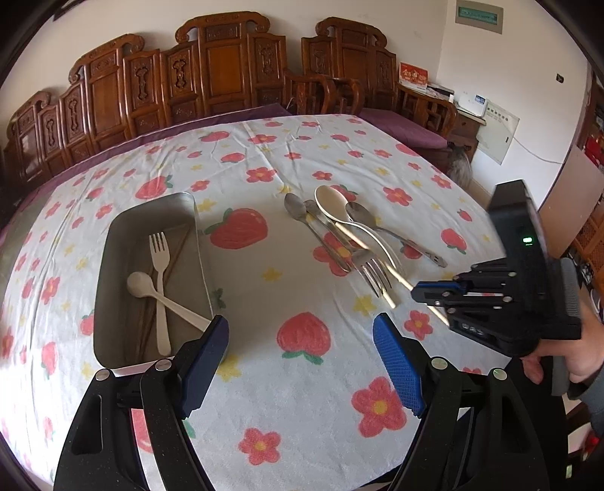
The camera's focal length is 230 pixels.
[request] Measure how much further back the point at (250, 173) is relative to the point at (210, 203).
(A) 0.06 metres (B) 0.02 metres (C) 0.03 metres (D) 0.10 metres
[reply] (A) 0.06 metres
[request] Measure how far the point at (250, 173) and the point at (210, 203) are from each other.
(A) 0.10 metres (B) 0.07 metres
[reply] (A) 0.10 metres
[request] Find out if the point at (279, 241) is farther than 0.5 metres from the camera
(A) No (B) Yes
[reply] (A) No
